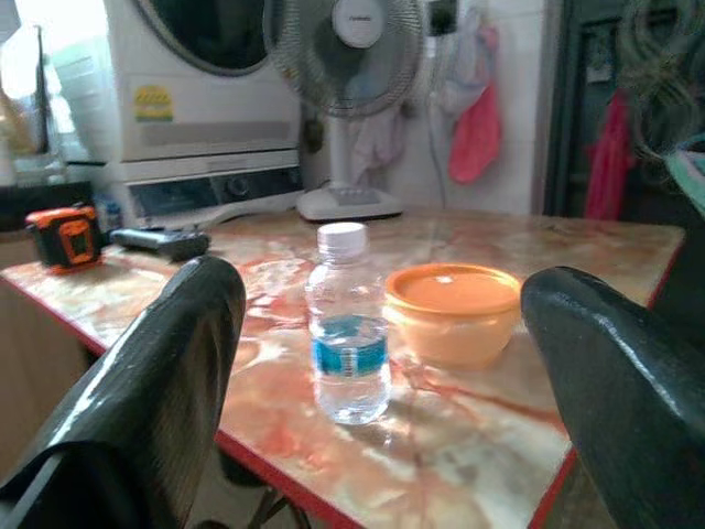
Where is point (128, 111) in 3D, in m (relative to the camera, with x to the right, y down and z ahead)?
(-0.548, -0.366, 1.070)

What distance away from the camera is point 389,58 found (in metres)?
1.00

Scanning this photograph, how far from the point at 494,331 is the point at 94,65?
1.16m

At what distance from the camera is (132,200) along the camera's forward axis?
1.12m

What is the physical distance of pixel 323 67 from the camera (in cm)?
100.2

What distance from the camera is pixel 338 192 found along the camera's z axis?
1110 millimetres

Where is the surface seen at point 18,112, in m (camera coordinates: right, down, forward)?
(-0.817, -0.366, 1.075)

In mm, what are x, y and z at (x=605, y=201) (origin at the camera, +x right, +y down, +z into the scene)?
(576, -146, 1030)

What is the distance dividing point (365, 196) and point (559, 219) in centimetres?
43.8

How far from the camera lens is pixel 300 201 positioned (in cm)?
113.2

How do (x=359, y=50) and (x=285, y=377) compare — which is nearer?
(x=285, y=377)

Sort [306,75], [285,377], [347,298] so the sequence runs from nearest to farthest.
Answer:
[347,298] < [285,377] < [306,75]

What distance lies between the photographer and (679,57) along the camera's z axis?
3.116 ft

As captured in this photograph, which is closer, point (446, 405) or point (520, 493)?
point (520, 493)

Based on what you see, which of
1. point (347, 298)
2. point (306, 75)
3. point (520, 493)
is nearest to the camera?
point (520, 493)

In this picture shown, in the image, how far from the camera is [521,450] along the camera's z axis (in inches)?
10.85

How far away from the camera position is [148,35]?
1071 millimetres

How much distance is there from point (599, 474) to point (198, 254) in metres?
0.78

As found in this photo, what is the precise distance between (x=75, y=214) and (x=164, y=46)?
1.909 feet

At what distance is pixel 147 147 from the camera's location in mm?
1119

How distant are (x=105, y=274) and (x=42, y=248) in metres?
0.13

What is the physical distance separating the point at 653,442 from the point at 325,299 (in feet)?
0.81
